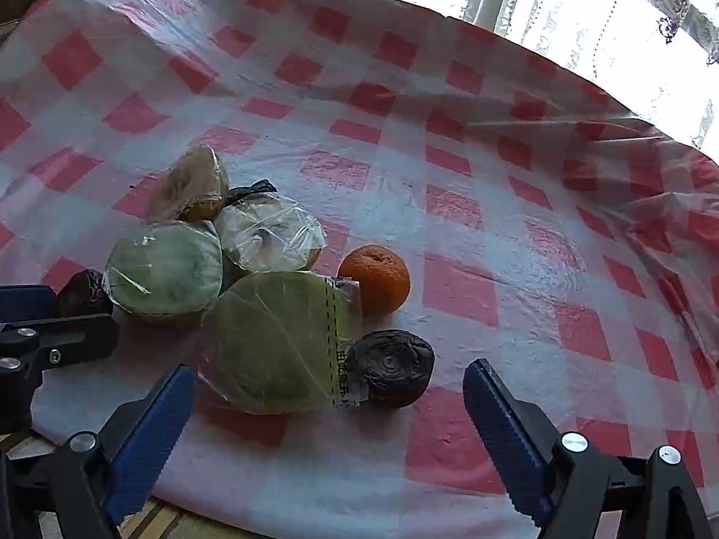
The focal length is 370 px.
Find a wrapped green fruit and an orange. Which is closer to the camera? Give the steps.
Wrapped green fruit: at (276, 343), depth ≈ 14.5 cm
Orange: at (375, 279), depth ≈ 19.3 cm
Depths: 14.5 < 19.3
Closer: wrapped green fruit
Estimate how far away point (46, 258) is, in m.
0.187
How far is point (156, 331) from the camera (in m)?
0.174
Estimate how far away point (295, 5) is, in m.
0.478
